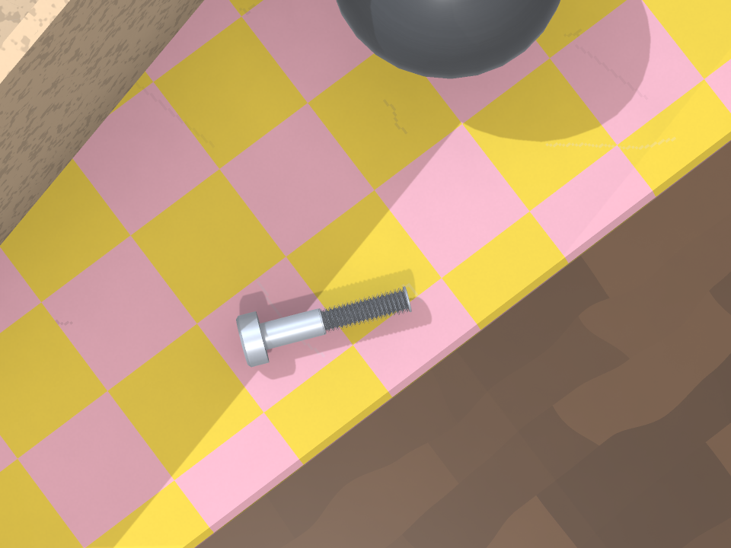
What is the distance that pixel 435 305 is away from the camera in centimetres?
59.0

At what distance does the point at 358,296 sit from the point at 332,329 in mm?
16

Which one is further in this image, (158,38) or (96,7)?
(158,38)

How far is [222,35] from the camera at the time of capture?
1.957 ft

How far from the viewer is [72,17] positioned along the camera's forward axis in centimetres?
48.8

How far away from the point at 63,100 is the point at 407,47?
0.305 ft

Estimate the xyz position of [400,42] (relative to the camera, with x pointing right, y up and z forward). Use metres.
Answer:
(0.010, 0.062, 0.548)

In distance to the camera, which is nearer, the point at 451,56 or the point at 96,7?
the point at 96,7

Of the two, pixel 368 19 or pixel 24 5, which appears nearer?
pixel 368 19

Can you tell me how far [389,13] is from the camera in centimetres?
54.2

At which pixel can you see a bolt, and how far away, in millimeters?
[311, 323], 578 millimeters

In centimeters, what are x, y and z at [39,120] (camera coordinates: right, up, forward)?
(-8.5, 4.0, 52.9)

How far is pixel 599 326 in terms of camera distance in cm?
122.7

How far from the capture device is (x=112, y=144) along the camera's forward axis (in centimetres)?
59.4

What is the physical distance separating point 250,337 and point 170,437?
40 millimetres

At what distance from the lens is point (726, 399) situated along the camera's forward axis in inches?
48.16

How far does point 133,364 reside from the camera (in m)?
0.588

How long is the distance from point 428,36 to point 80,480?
0.163 m
